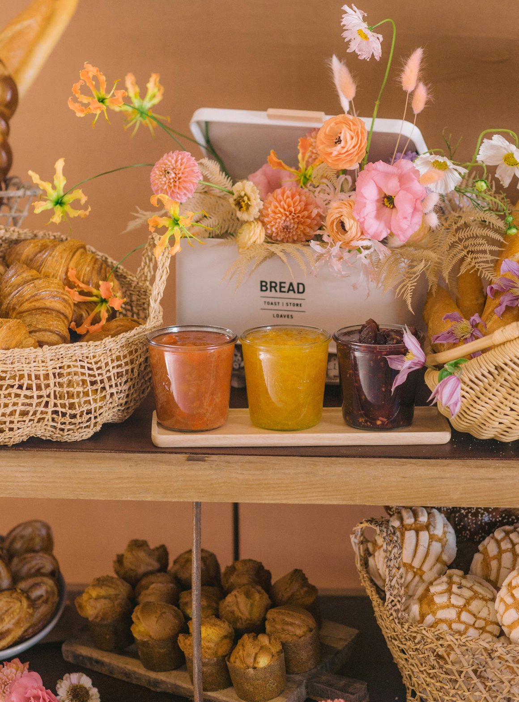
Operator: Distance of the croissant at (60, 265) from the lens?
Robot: around 112.6 cm
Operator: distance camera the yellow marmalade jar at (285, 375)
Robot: around 99.7 cm
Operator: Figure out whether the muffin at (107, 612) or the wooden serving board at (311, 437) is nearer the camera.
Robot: the wooden serving board
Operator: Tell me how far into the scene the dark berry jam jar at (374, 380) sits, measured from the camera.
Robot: around 100.3 cm
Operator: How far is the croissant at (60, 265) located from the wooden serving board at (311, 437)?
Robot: around 35.5 cm
